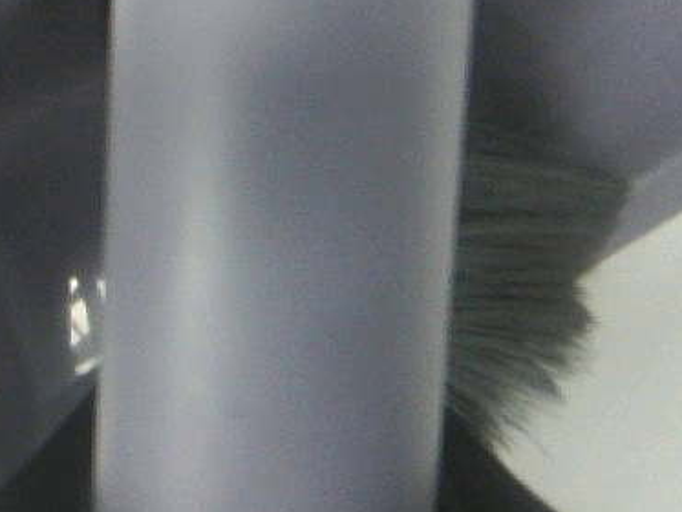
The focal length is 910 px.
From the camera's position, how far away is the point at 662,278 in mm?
161

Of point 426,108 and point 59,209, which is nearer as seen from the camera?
point 426,108

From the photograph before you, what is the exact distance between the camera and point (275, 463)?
0.075 metres

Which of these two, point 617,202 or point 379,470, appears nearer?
point 379,470

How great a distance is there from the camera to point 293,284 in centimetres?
7.4

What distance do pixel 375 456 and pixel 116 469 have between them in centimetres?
2.3

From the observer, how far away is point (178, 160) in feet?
0.242

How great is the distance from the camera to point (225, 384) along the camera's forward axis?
2.94 inches

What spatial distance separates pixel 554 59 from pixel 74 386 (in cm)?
10.6

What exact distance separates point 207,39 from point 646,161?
0.360ft

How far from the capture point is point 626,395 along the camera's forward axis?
0.163 metres

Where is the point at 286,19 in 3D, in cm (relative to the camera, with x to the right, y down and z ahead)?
(-0.4, -1.9, 7.0)

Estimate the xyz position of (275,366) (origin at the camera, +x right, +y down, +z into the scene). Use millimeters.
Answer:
(-5, 9, 74)

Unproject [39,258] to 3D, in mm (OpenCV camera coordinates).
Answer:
(-57, 1, 170)

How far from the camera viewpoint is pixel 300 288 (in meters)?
0.074

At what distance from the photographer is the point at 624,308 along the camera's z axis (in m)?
0.162

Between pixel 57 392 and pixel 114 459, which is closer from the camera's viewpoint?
pixel 114 459

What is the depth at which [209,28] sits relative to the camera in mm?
72

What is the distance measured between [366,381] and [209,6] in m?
0.033
